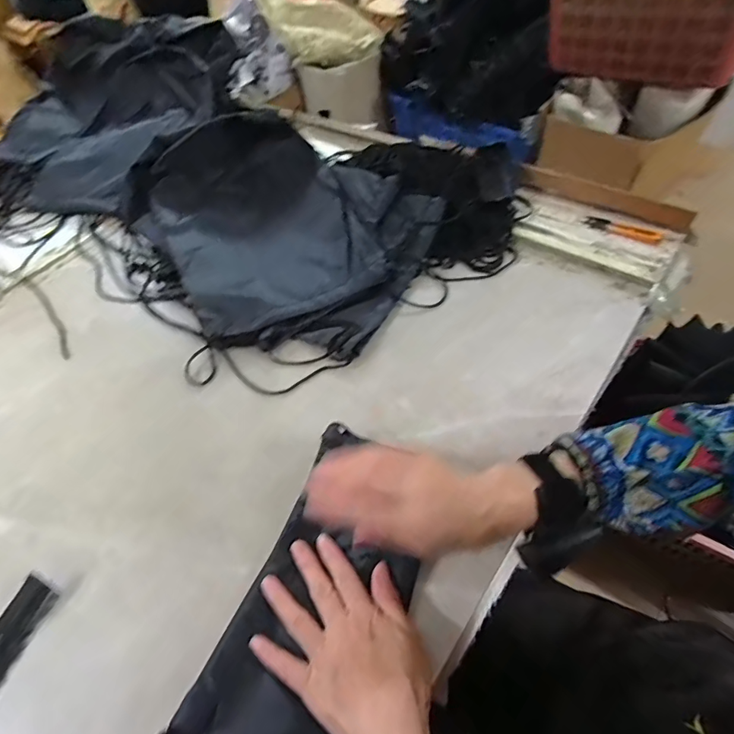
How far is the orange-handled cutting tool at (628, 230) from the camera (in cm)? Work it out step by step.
Edge pixels: (584, 220), (663, 240)
True size across the view ≈ 11.5 cm
Size in pixels = √((663 - 584)² + (240 - 220)²) = 81 px
Focal length ≈ 440 px
Distance from the camera = focal length · true size / size in pixels = 440 · 11.5 / 81 = 62.5 cm
